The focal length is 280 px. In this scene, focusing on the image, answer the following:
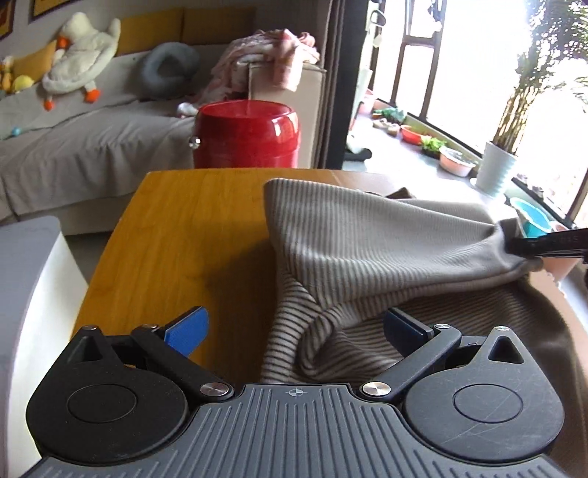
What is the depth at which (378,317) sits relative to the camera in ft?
0.543

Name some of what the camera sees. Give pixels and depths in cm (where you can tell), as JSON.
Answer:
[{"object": "red drum-shaped stool", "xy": [246, 134], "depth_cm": 51.4}, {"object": "white marble table", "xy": [22, 279]}, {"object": "grey sofa", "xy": [73, 147], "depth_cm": 68.1}, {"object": "striped beige garment", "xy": [371, 239], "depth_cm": 19.3}, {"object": "wooden table", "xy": [184, 228], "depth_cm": 25.8}]

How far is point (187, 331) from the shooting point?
108 mm

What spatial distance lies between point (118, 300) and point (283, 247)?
138mm

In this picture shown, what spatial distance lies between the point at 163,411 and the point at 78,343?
0.051 m

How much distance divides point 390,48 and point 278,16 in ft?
8.794

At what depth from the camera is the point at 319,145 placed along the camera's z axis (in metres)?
1.108

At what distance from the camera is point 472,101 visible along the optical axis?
6.324 ft

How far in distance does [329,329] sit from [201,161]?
514mm

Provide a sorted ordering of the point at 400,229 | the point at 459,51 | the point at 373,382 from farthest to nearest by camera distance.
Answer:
the point at 459,51
the point at 400,229
the point at 373,382

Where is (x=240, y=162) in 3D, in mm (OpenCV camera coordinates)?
(-112, -166, 546)

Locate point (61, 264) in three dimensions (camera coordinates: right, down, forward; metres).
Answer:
(-0.463, 0.042, 0.400)

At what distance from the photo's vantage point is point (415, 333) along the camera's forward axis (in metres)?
0.102

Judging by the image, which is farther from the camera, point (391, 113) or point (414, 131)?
point (391, 113)

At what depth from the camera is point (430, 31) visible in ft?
6.757

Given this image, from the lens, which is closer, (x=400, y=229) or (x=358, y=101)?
(x=400, y=229)

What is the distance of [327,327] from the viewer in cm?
15.3

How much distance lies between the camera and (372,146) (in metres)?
2.156
